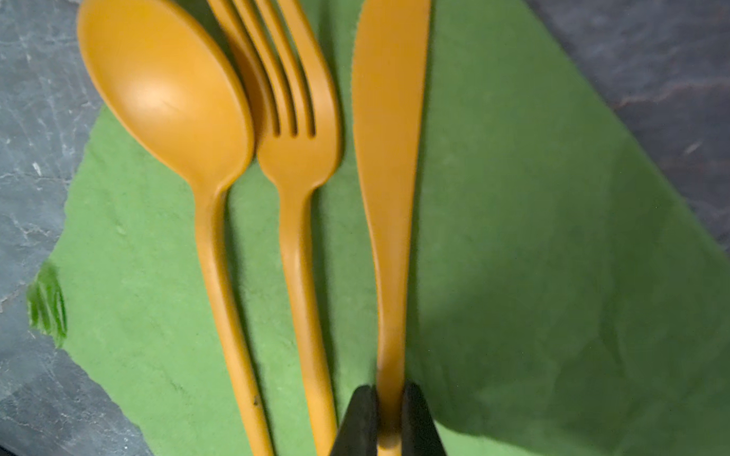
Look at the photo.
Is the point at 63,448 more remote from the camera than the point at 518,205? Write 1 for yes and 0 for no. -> 1
